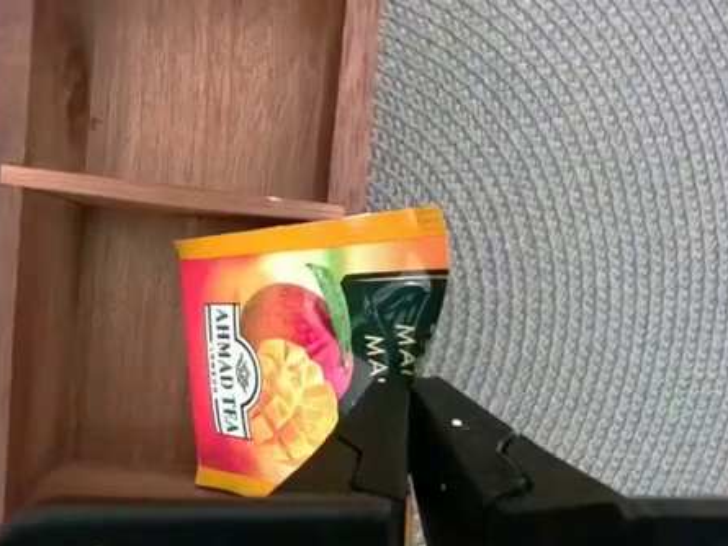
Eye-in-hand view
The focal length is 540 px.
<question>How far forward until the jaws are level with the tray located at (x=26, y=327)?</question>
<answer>15 mm</answer>
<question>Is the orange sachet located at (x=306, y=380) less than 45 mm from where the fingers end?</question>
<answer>Yes</answer>
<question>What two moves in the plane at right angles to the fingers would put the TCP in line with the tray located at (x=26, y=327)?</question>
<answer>Left by 85 mm; up by 7 mm</answer>
